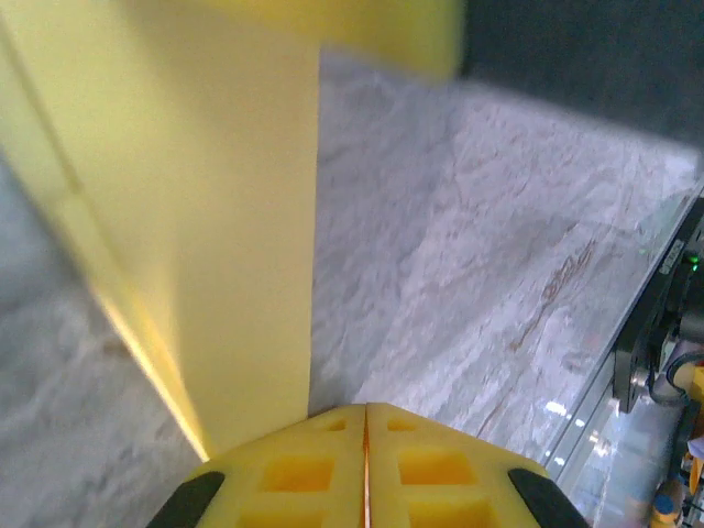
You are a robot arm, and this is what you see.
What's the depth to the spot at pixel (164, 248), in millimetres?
~62 mm
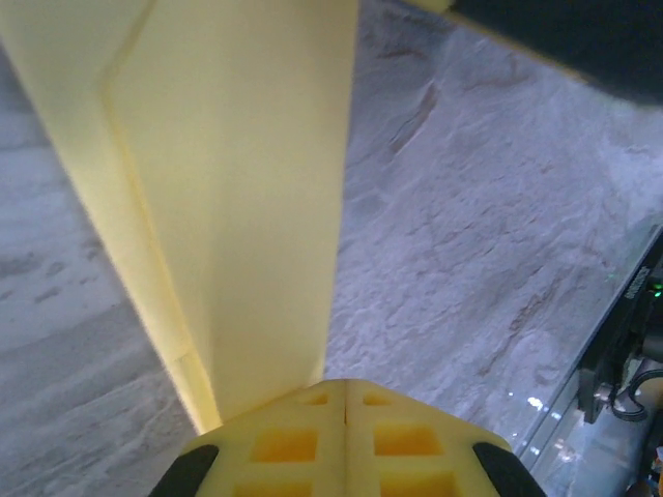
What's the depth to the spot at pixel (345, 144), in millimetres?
~92 mm
